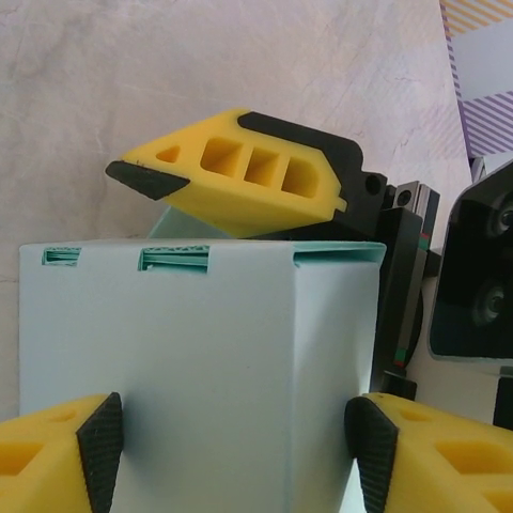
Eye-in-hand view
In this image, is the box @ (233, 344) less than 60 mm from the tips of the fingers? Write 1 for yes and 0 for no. 1
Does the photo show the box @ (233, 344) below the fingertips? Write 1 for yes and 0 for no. 0
